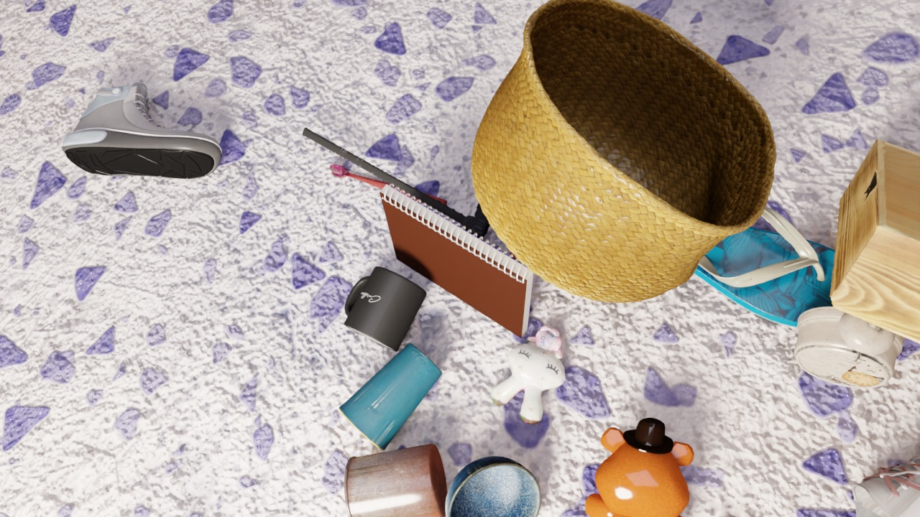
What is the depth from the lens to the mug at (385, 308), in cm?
87.7
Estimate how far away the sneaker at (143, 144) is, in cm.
103.8
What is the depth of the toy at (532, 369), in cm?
82.5
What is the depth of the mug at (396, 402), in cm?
83.4
